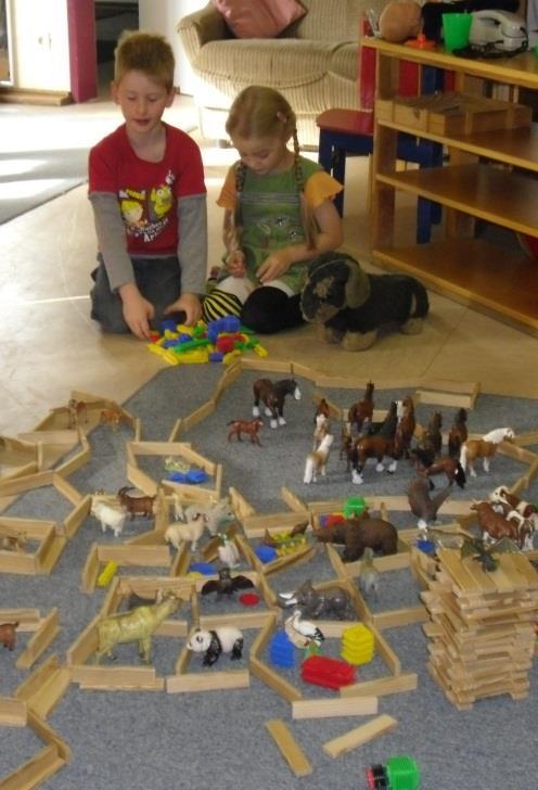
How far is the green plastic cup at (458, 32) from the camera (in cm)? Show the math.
Edge pixels: (456, 12), (456, 52)
Physical size ~ 9.6 cm
Size in the image = 52 - 12 = 40 px
Focal length ~ 1160 px
Depth = focal length * physical size / size in the image = 1160 * 9.6 / 40 = 278.4 cm
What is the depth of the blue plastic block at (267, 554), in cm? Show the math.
Edge pixels: (255, 553), (277, 553)
Physical size ~ 3.3 cm
Size in the image = 277 - 255 = 22 px
Depth = focal length * physical size / size in the image = 1160 * 3.3 / 22 = 174.0 cm
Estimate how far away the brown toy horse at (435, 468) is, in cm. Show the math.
Edge pixels: (411, 457), (465, 476)
Physical size ~ 9.6 cm
Size in the image = sqrt((465 - 411)**2 + (476 - 457)**2) = 57 px
Depth = focal length * physical size / size in the image = 1160 * 9.6 / 57 = 195.4 cm
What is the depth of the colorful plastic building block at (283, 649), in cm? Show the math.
Edge pixels: (282, 629), (282, 669)
Physical size ~ 5.2 cm
Size in the image = 669 - 629 = 40 px
Depth = focal length * physical size / size in the image = 1160 * 5.2 / 40 = 150.8 cm
